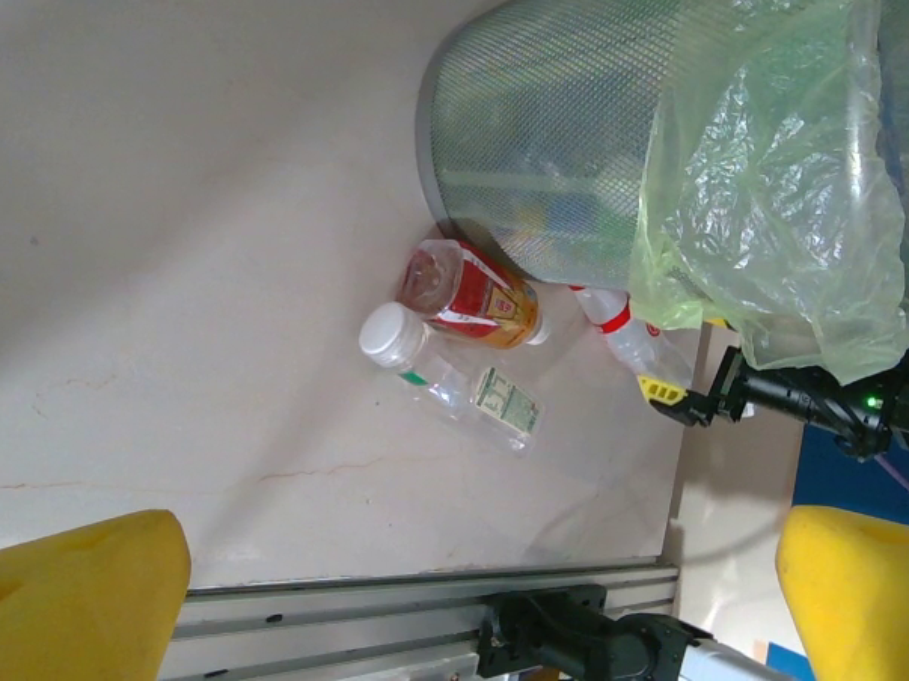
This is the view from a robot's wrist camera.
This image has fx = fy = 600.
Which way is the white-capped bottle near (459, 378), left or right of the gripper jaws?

left

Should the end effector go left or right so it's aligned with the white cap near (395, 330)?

left

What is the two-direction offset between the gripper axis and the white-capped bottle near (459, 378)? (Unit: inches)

left 0.5 in; down 5.5 in

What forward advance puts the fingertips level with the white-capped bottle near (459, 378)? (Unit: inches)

approx. 11.0 in

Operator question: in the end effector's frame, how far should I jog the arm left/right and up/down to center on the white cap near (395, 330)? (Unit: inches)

left 2.0 in; down 3.7 in

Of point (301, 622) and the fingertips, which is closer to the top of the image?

the fingertips

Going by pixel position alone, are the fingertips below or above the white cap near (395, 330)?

below

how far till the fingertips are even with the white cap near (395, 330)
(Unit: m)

approx. 0.260 m

